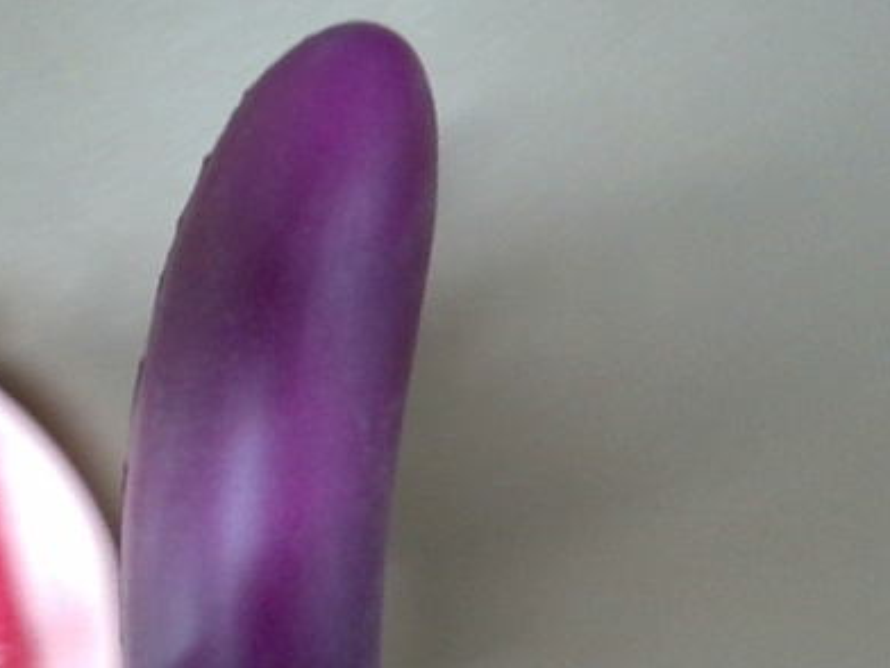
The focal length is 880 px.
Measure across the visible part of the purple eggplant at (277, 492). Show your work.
Actual span: about 3.4 cm
Edges: (125, 475), (389, 506)
Span in the image = sqrt((389 - 125)^2 + (506 - 475)^2) = 266 px
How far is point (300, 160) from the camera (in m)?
0.10
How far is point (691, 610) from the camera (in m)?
0.29
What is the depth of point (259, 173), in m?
0.10
